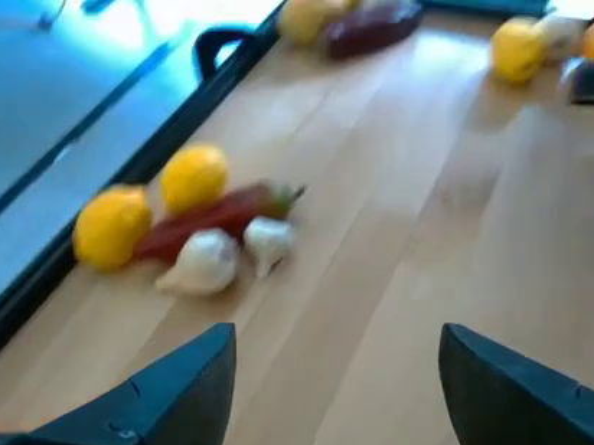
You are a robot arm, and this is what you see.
Question: Would the NumPy slice img[:, :img.shape[1] // 2] include the lemon at (116, 216)? Format: JSON
Answer: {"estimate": "yes"}

Question: Swiping on a touchscreen showing this image from the lemon at (116, 216) straight over to the small white garlic bulb at (270, 232), would the swipe go right or left? Format: JSON
Answer: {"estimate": "right"}

